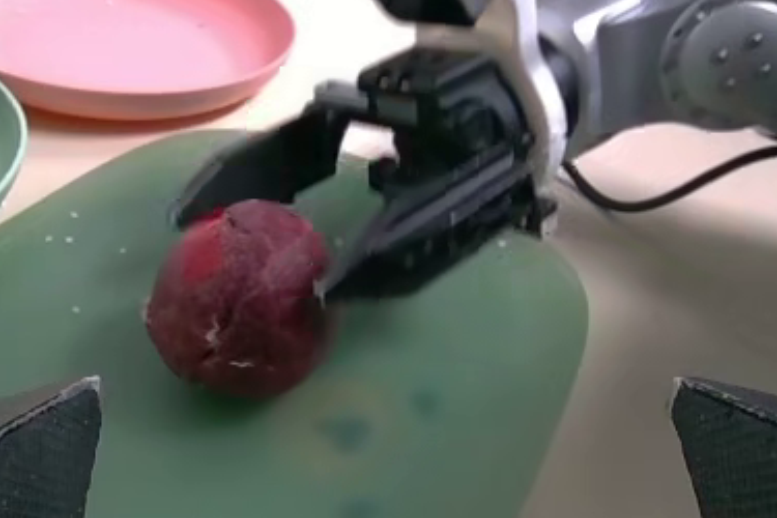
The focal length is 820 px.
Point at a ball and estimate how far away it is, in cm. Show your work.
Location: (237, 320)
Edge pixels: (239, 204), (239, 396)
Span in the image = 396 - 204 = 192 px
Physical span: about 5.5 cm
Depth = focal length * physical span / span in the image = 820 * 5.5 / 192 = 23.5 cm
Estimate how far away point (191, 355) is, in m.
0.230
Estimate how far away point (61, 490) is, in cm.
8.7
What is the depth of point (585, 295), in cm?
32.3
